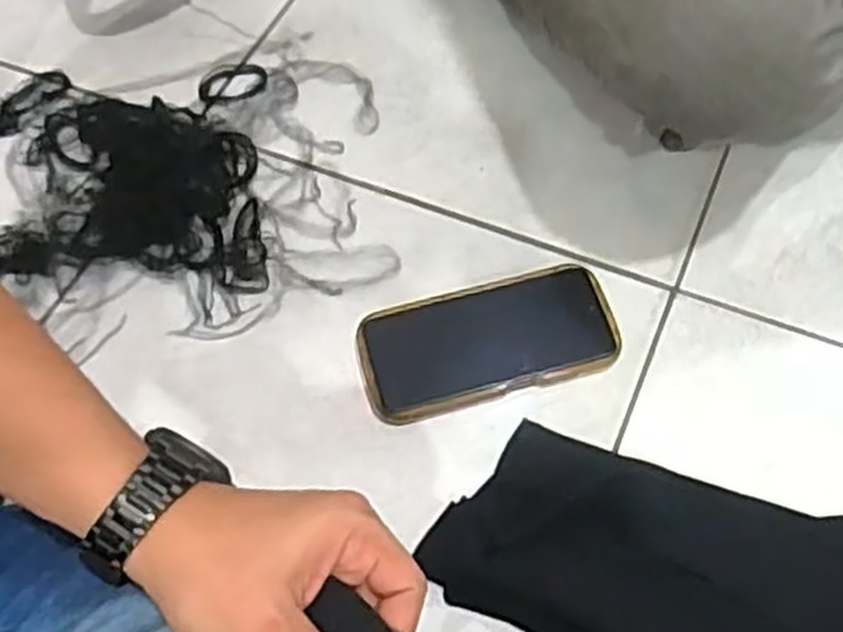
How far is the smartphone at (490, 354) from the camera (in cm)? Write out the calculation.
Edges: (361, 374), (610, 307)
Actual span across the view ≈ 17.4 cm
Span in pixels = sqrt((610 - 361)^2 + (374 - 307)^2) = 258 px
Focal length ≈ 850 px
Depth = focal length * actual span / span in pixels = 850 * 17.4 / 258 = 57.3 cm
